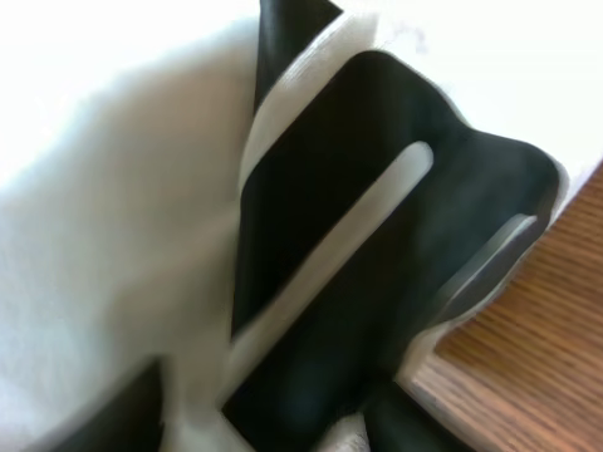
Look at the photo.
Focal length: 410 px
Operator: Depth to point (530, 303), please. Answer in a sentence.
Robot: It's roughly 12.2 cm from the lens.
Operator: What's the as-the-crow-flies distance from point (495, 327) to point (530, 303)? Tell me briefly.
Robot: Straight line: 1.2 cm.
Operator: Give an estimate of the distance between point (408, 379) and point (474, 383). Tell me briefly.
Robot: Approximately 2.1 cm.
